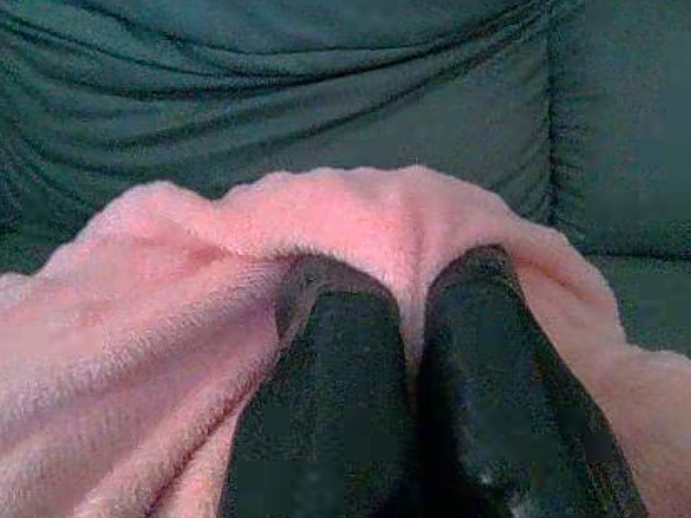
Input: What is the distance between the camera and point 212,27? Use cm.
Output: Around 51.3cm
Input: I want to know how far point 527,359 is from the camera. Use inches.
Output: Around 2.6in
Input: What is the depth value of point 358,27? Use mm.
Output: Around 518mm
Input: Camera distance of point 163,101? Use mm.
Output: Around 538mm
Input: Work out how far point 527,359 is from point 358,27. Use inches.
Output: Around 19.3in
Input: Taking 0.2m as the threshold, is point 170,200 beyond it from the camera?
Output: No
